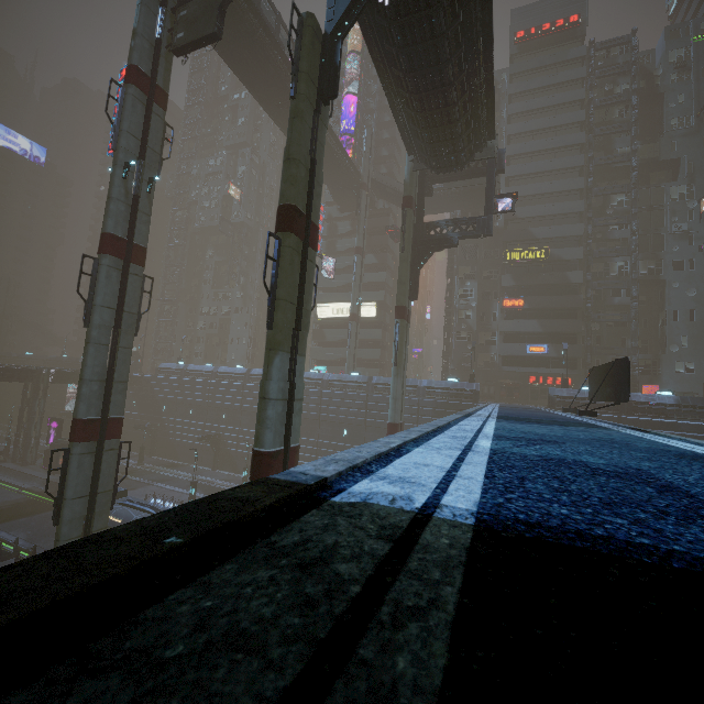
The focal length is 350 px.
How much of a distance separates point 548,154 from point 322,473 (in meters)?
57.2

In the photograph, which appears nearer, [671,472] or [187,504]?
[187,504]

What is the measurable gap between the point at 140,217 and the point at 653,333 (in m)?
56.1

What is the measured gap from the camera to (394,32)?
15281 mm

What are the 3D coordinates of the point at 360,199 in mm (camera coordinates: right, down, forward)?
(1107, -20437, 47219)

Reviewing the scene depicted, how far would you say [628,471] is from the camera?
3.15m

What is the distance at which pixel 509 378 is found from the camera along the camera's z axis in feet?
153

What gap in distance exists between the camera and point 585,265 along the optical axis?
43562 millimetres

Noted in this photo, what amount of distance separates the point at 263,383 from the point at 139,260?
1171 cm

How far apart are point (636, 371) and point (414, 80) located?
138 ft

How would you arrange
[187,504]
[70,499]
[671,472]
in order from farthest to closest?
[70,499] → [671,472] → [187,504]

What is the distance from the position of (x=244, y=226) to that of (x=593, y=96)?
5649 cm

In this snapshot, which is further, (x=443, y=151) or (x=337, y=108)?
(x=337, y=108)

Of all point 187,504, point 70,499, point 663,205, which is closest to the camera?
point 187,504

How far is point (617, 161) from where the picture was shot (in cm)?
4328

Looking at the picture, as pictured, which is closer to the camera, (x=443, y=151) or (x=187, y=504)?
(x=187, y=504)

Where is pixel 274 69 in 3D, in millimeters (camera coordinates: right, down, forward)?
(-7174, -26101, 32562)

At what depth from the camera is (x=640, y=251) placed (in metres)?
43.0

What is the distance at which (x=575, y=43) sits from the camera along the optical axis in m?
46.1

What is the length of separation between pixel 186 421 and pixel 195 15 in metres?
45.5

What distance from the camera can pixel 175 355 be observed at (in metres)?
71.3

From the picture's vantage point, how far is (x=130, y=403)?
56375 mm

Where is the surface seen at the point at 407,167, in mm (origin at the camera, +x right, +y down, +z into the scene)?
(4508, -14951, 28562)
